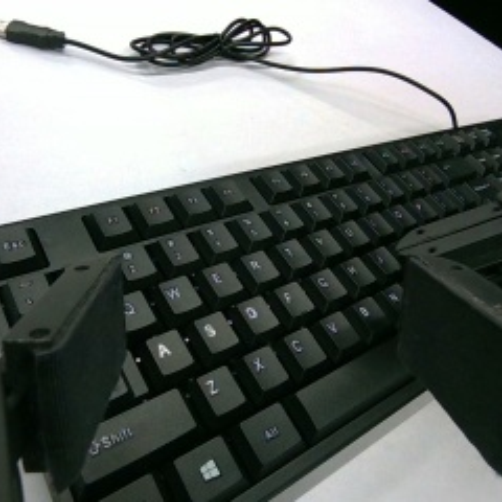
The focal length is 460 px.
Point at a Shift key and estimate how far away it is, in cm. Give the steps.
Position in the image: (141, 434)
Endpoints: (120, 414), (146, 462)
Span in the image = sqrt((146 - 120)**2 + (462 - 414)**2) = 55 px
Physical span ~ 1.6 cm
Depth = focal length * physical span / span in the image = 460 * 1.6 / 55 = 13.4 cm
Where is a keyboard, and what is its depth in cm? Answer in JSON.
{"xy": [262, 377], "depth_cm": 15.7}
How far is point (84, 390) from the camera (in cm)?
7.8
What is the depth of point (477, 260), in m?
0.16
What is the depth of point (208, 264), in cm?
18.7
